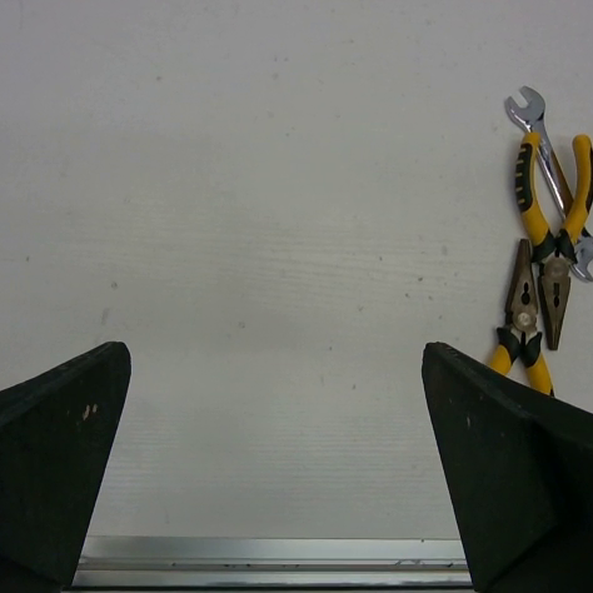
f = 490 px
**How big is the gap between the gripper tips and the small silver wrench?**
approximately 33.3 cm

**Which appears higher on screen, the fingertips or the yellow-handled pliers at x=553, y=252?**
the yellow-handled pliers at x=553, y=252

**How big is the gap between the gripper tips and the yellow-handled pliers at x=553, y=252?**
approximately 29.4 cm

